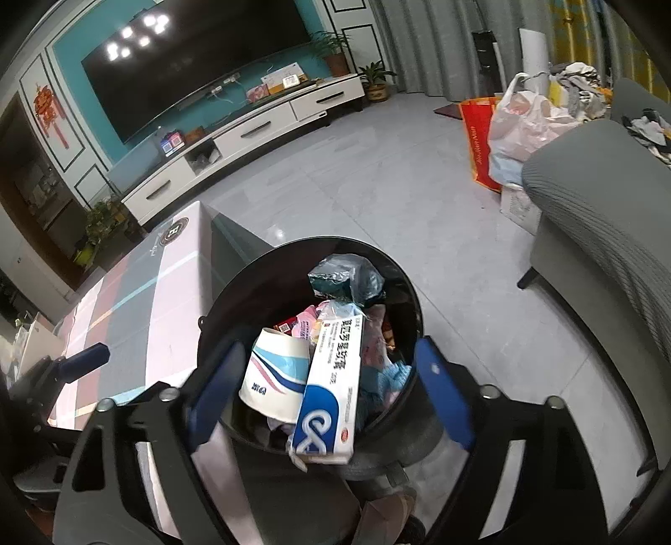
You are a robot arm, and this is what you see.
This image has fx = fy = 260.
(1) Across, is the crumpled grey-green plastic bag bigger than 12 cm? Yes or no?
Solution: No
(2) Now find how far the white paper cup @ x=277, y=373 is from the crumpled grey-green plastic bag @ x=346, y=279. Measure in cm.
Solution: About 11.2 cm
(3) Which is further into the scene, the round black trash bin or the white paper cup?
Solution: The white paper cup
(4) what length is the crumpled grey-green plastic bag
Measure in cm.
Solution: About 7.5 cm
